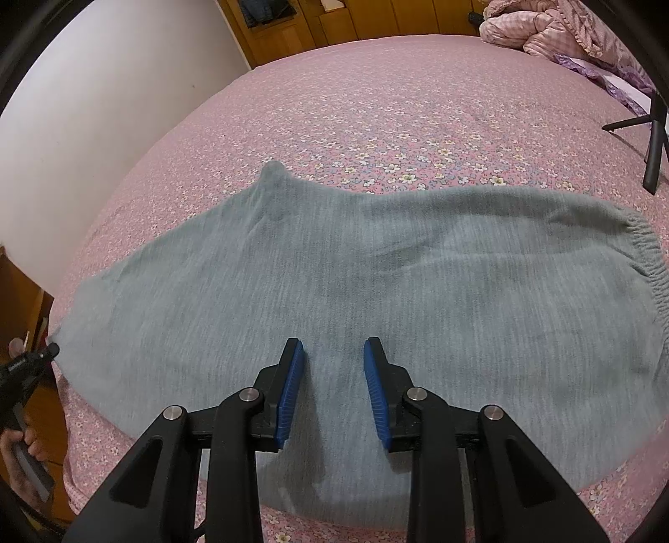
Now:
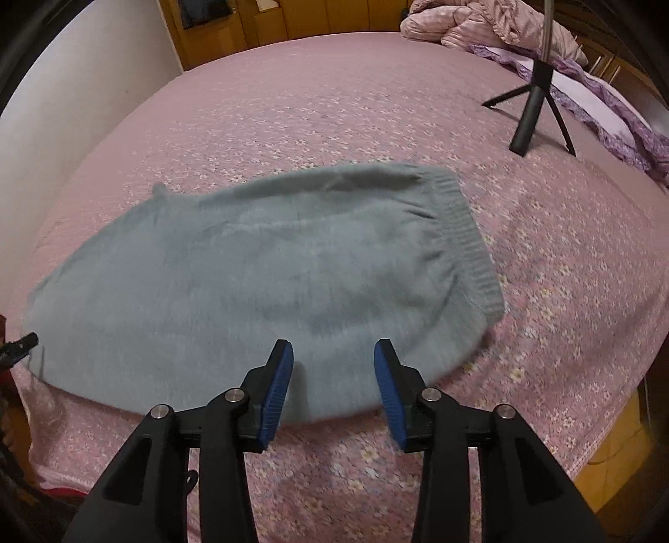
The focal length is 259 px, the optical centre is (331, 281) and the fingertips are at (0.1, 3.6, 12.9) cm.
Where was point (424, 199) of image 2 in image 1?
[635, 251]
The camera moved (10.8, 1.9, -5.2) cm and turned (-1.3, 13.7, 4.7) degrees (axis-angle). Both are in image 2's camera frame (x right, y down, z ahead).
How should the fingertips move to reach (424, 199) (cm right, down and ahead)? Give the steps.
Match in image 1: (635, 251)
Lens distortion: too large to triangulate
Depth by eye ≈ 18.1 cm
Right of the camera ≈ 7.1 cm
Down from the camera ≈ -6.3 cm
From the fingertips = (right, down, depth) - fingertips = (7.1, -6.3, 18.1) - (0.1, 3.6, 12.9) = (7.0, -9.9, 5.2) cm
Between the fingers? no
